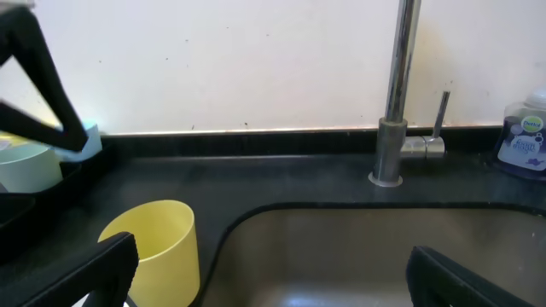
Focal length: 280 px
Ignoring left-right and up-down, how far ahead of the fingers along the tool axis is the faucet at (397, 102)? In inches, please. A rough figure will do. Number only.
12
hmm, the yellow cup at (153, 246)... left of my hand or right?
left
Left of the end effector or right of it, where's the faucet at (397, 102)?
right
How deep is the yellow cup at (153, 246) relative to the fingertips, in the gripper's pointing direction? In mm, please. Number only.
125
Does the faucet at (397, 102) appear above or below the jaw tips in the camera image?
above
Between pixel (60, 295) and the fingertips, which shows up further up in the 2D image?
the fingertips
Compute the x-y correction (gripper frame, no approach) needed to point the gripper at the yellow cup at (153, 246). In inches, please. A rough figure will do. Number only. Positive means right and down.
[-5, 5]
